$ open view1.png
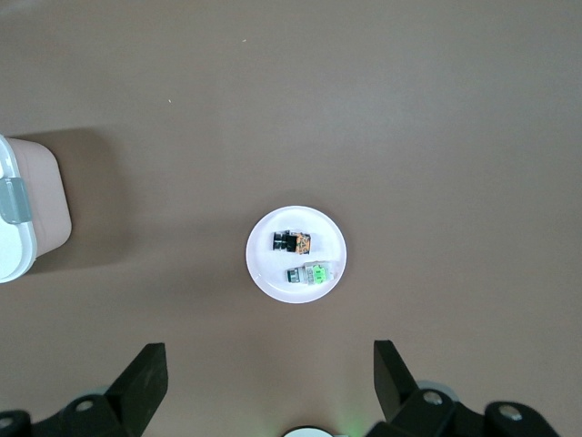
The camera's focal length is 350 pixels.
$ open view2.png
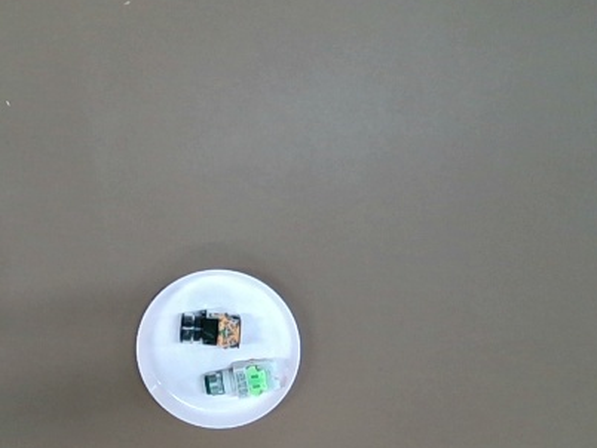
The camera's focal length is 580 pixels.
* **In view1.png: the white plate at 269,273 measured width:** 18.7 centimeters
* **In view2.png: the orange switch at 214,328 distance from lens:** 64.4 centimeters
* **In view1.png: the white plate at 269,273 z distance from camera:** 66.4 centimeters
